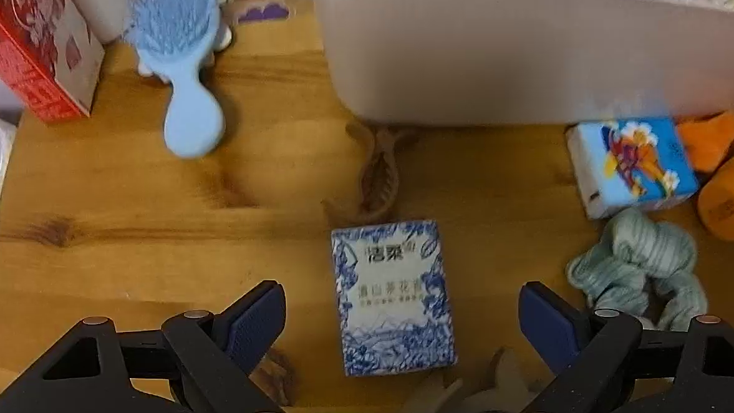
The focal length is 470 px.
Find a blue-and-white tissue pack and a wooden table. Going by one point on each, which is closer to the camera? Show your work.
Blue-and-white tissue pack: pixel (392, 297), depth ≈ 19.0 cm
Wooden table: pixel (154, 219), depth ≈ 22.2 cm
Comparison: 19.0 < 22.2
Closer to the camera: blue-and-white tissue pack
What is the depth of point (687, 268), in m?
0.199
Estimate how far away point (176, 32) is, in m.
0.241
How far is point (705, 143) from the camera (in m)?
0.229
